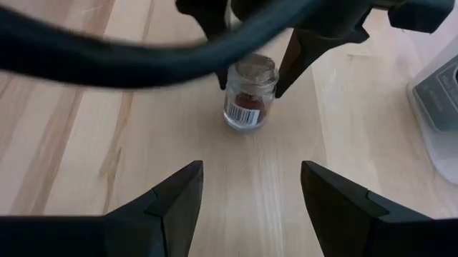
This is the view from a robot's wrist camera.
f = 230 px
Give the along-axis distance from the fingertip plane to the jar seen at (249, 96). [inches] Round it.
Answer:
Approx. 3 in.
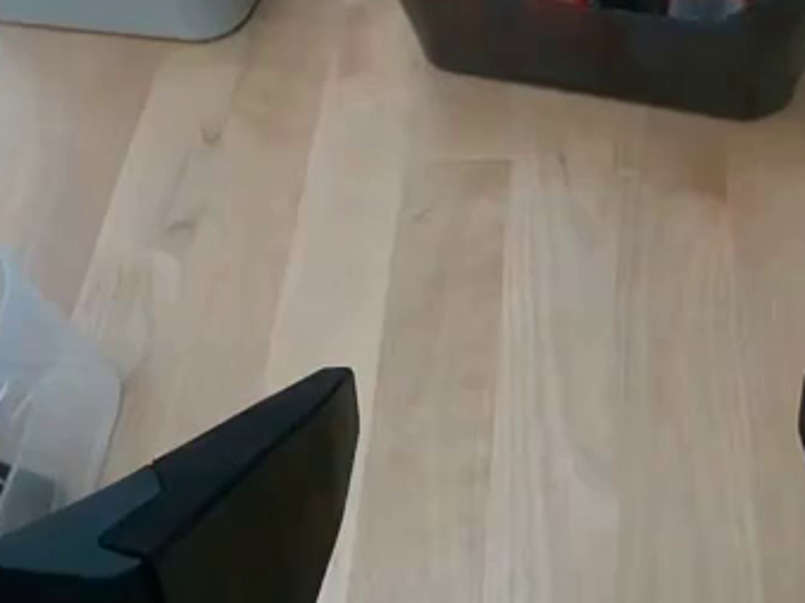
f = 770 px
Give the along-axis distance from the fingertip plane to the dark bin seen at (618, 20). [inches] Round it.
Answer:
Approx. 9 in.
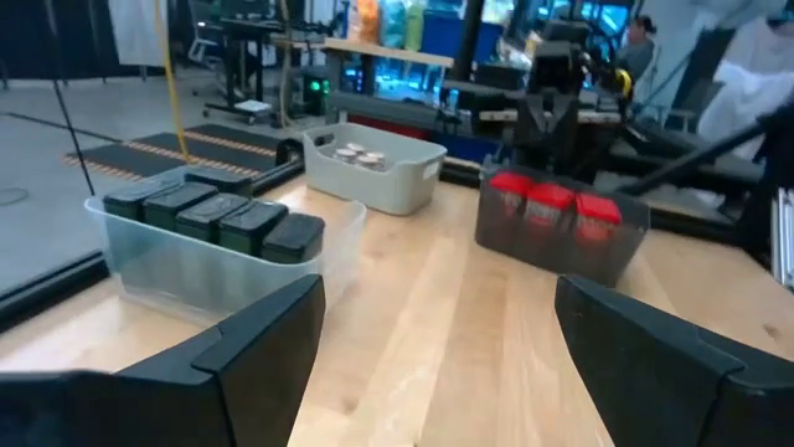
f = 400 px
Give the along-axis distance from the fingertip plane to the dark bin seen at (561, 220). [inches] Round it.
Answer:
Approx. 13 in.
